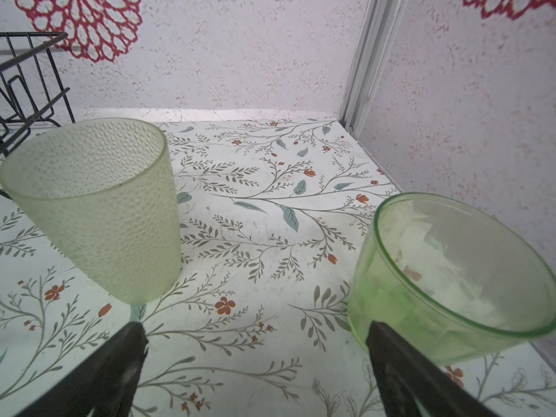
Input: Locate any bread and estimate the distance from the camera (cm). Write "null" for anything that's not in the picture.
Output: null
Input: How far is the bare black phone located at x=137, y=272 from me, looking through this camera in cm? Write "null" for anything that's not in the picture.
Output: null
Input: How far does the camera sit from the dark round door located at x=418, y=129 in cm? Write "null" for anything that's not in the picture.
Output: null
Input: Does this frame include the frosted cup? Return a boolean.
Output: true
